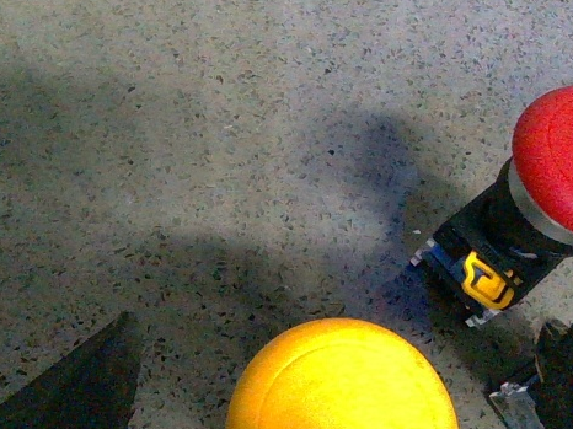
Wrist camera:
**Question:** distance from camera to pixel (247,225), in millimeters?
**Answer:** 170 mm

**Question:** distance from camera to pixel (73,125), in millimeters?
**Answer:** 186 mm

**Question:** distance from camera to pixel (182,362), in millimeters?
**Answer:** 149 mm

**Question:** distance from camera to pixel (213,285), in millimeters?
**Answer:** 160 mm

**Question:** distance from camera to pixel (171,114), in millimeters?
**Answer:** 190 mm

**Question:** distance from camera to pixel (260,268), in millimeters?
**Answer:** 163 mm

